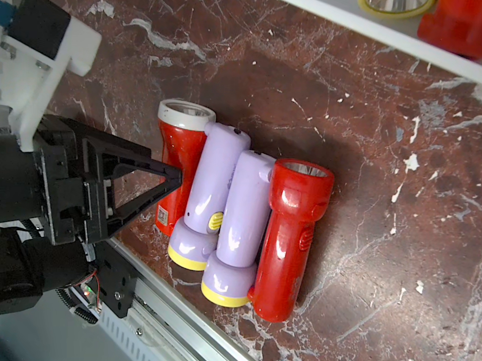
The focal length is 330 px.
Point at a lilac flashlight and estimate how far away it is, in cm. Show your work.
Location: (229, 277)
Opposite edges: (220, 305), (263, 154)
Size in pixels = sqrt((263 - 220)^2 + (305 - 154)^2) = 157 px
Physical size: about 12.1 cm
Distance from the camera = focal length * physical size / size in pixels = 330 * 12.1 / 157 = 25.4 cm
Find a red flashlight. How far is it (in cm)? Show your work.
Location: (303, 182)
Opposite edges: (274, 322), (306, 162)
Size in pixels = sqrt((306 - 274)^2 + (322 - 162)^2) = 163 px
Physical size: about 12.0 cm
Distance from the camera = focal length * physical size / size in pixels = 330 * 12.0 / 163 = 24.3 cm
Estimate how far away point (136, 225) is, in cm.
39.1
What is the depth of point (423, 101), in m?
0.216
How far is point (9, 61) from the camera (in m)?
0.204
